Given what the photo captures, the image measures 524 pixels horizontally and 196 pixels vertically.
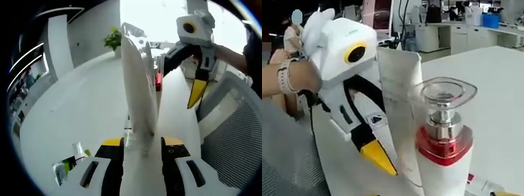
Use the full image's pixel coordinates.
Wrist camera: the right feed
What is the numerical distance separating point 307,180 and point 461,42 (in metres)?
2.987

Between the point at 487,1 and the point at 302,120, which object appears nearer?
the point at 302,120

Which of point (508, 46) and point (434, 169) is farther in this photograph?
point (508, 46)

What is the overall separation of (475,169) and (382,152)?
0.480 ft

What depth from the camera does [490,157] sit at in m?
0.216

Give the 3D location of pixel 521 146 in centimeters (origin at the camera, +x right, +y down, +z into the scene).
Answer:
(22.5, 8.2, 21.3)

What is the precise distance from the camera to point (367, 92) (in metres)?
0.216

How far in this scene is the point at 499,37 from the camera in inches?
93.00

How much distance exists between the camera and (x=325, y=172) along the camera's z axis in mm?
267

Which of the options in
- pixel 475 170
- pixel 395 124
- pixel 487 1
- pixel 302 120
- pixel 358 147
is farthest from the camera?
pixel 487 1

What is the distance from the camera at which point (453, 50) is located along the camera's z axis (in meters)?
2.896

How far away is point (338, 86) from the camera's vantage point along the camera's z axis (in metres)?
0.195

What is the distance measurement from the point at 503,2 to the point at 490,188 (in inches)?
222.01

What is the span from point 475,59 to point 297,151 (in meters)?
0.766

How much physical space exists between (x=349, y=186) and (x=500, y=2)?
573.6 centimetres

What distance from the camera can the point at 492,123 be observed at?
11.28 inches

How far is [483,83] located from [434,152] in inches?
17.00

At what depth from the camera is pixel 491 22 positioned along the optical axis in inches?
86.05

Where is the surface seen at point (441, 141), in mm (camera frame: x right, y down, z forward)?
(32, 29, 103)

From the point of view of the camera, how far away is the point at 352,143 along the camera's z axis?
0.326 meters

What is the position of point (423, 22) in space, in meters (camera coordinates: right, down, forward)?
(0.569, -1.696, 3.324)

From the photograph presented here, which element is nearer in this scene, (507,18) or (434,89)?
(434,89)

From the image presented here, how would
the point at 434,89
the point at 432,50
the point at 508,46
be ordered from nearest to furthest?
the point at 434,89, the point at 508,46, the point at 432,50
